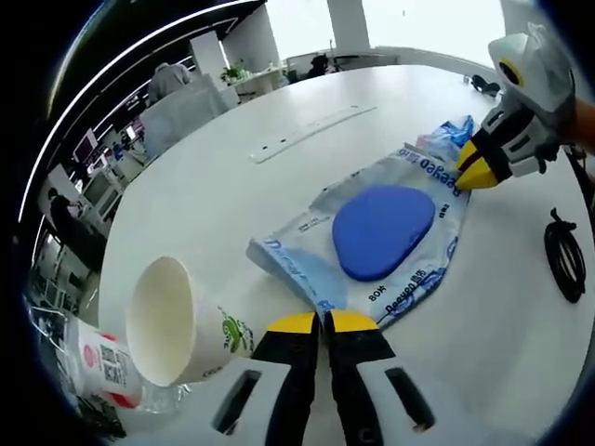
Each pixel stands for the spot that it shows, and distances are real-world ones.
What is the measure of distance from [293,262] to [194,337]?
0.09 m

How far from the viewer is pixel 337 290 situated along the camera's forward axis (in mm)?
137

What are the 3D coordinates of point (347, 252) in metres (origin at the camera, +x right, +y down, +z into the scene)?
(0.023, 0.018, 0.150)

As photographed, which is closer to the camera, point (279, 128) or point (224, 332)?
point (224, 332)

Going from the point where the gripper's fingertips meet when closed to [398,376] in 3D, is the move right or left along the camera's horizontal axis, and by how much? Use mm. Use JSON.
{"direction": "right", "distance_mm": 32}

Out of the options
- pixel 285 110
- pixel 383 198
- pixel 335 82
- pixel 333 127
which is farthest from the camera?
pixel 335 82

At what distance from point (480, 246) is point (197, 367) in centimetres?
22.5

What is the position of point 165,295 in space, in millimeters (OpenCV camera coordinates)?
(-86, 38, 83)

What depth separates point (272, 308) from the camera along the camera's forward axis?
0.14 metres

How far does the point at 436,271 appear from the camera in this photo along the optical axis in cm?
12.9

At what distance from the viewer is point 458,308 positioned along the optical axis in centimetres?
11.2

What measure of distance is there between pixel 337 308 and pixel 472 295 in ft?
0.36

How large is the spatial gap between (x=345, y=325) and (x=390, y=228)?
0.10 metres

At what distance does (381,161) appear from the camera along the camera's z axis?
208mm

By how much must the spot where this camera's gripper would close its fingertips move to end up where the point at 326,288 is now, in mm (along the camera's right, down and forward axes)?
(10, -7, 13)

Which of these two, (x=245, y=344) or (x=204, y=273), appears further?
(x=204, y=273)

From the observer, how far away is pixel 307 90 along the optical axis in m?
0.58

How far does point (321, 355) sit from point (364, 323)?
0.172 feet

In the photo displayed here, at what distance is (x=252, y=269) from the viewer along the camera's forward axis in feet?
0.56

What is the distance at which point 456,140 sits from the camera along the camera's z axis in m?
0.19

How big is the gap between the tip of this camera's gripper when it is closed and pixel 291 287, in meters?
0.02

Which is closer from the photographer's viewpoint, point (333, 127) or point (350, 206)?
point (350, 206)

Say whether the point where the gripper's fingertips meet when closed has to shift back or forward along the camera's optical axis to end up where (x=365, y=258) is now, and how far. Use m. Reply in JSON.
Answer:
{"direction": "forward", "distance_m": 0.020}

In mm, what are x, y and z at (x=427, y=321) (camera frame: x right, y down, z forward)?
(79, 67, 114)

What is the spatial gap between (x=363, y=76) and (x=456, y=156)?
2.436 ft

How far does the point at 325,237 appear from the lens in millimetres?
165

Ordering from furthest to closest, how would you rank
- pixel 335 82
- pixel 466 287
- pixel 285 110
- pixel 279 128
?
1. pixel 335 82
2. pixel 285 110
3. pixel 279 128
4. pixel 466 287
